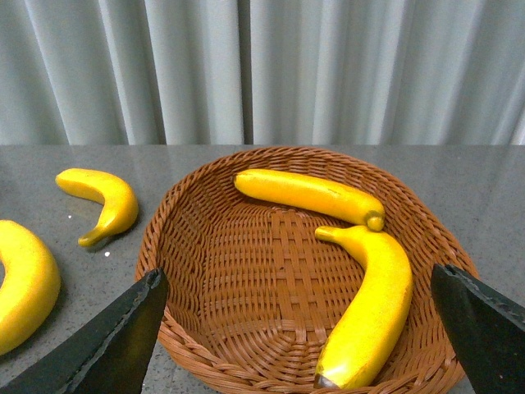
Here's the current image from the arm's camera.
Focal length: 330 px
Operator: What lateral offset do the fingertips have to make up to be aligned with the basket at (259, 295)?
Robot: 11mm left
Operator: I want to know the distance between the gripper fingertips and the banana at (102, 188).
Robot: About 377mm
Operator: find the forward offset of the basket at (259, 295) from the fingertips along the gripper's pointing direction
Robot: About 133mm
